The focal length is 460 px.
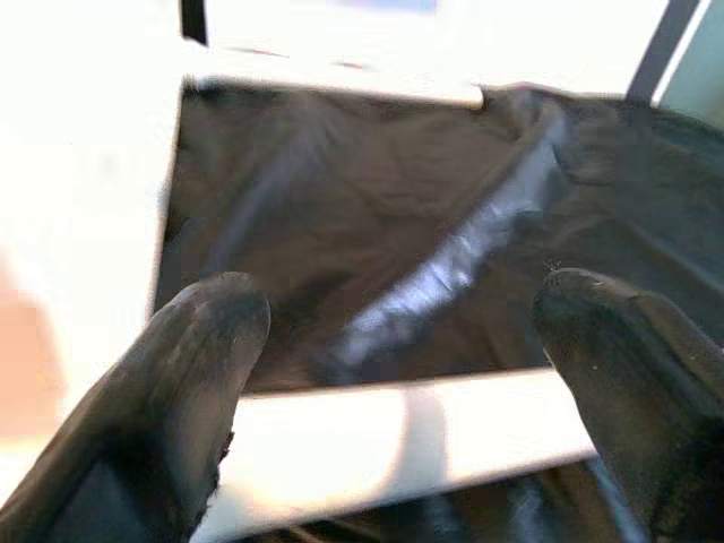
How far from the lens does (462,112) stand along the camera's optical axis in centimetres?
55.2

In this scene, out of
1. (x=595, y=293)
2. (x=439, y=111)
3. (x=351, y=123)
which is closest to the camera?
(x=595, y=293)

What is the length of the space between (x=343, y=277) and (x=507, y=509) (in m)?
0.13

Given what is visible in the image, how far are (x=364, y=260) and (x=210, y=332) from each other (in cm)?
18.8

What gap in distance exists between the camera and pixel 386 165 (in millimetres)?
375

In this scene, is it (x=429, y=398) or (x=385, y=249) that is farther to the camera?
(x=385, y=249)

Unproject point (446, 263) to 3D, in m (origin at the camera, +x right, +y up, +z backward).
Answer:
(0.046, 0.006, -0.273)

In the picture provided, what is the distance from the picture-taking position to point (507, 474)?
0.17 metres

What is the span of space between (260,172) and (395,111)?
24.4cm

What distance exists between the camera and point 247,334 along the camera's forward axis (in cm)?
8.8

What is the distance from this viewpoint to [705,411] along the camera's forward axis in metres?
0.06

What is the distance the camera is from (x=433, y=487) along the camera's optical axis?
0.519 feet

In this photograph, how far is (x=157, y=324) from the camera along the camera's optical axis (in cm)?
7.1

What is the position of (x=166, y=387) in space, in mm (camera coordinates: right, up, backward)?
(-27, -15, -61)

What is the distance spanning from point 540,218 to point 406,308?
0.550 ft

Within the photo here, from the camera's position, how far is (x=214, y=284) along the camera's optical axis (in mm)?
88

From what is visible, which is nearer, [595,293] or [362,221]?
[595,293]

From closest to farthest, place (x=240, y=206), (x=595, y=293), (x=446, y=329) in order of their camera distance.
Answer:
(x=595, y=293)
(x=446, y=329)
(x=240, y=206)

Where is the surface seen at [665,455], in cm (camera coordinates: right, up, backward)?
(4.1, -2.5, -6.4)

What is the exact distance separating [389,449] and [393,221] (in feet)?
0.56

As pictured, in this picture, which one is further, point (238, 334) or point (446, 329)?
point (446, 329)

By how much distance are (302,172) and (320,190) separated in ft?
0.09

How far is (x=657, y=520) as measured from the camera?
0.07 m
